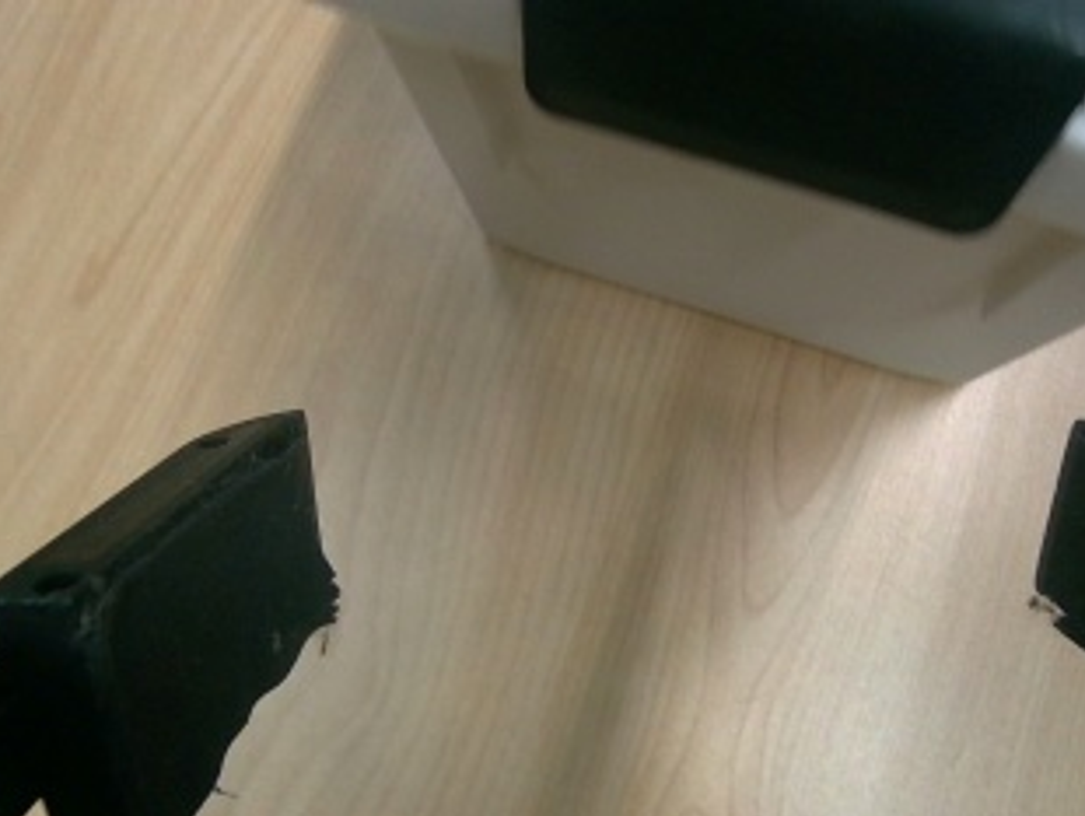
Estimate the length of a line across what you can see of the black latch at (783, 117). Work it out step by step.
Real span ~ 6.3 cm
Edges: (561, 117), (1069, 117)
Span in pixels = 1069 - 561 = 508 px
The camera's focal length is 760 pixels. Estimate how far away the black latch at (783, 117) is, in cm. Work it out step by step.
Distance from the camera = focal length * real span / span in pixels = 760 * 6.3 / 508 = 9.4 cm
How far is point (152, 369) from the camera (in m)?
0.23
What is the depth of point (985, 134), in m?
0.09
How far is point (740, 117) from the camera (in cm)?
9.8
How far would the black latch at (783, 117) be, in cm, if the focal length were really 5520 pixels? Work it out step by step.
Distance from the camera = focal length * real span / span in pixels = 5520 * 6.3 / 508 = 68.5 cm
